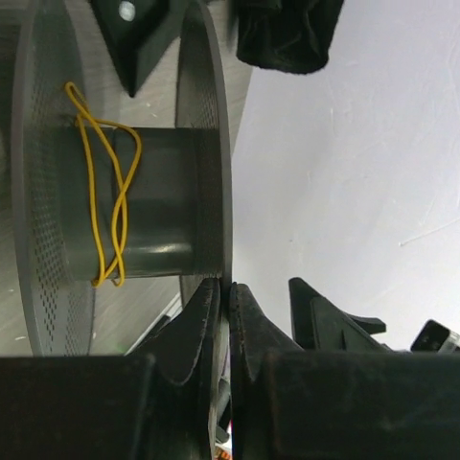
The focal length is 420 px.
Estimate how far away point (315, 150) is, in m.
0.665
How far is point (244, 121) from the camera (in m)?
0.679
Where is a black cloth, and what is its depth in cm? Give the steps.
Pixel: (287, 28)
Opposite edges: (238, 36), (332, 36)
Apparent size = 332 − 238 = 94 px
Real size ≈ 10.4 cm
Depth = focal length × real size ÷ apparent size = 420 × 10.4 ÷ 94 = 46.5 cm
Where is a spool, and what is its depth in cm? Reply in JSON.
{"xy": [179, 195], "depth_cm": 19.6}
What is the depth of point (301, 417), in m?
0.030
